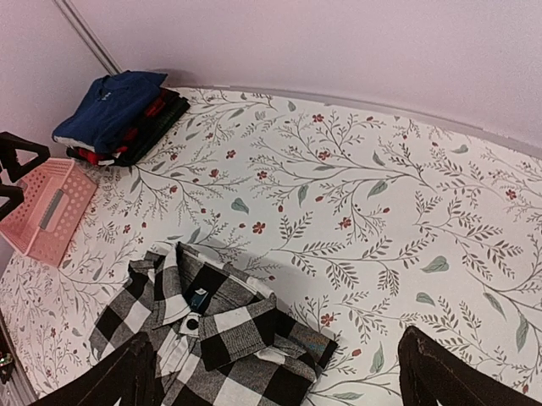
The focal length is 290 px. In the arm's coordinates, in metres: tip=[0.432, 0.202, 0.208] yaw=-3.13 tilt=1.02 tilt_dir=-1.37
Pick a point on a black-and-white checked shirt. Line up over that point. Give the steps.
Black-and-white checked shirt: pixel (230, 350)
Going straight down, the gripper lands at: (333, 353)
Offset right in the image: about -0.092 m
Offset up in the image: about 0.005 m
Image right, in the arm's axes = (cos(yaw), sin(yaw)) = (cos(-3.13), sin(-3.13)) = (-1.000, -0.012)
Image up, in the arm's axes = (-sin(yaw), cos(yaw)) = (0.012, -1.000)
Move = offset right * image right + offset up * image up = -0.092 * (-1.000, -0.012) + 0.005 * (0.012, -1.000) = (0.092, -0.004) m
New position = tip + move = (0.432, 0.202) + (0.092, -0.004) = (0.524, 0.198) m
Length of the move = sqrt(0.092^2 + (-0.004)^2) = 0.092 m
Lined up before the move (within 0.02 m)? 0.092 >= 0.02, so no
